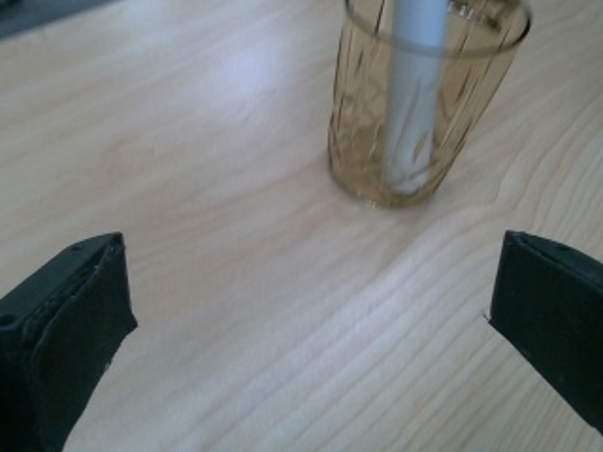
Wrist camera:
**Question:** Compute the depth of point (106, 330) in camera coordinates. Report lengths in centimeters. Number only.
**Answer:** 7.9

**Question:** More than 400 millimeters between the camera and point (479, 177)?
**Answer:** no

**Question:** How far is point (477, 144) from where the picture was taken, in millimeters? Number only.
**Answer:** 276

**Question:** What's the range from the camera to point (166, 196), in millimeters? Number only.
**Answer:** 236

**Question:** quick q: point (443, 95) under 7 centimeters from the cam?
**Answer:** no

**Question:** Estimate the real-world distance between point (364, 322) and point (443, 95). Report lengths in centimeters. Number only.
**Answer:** 10.9

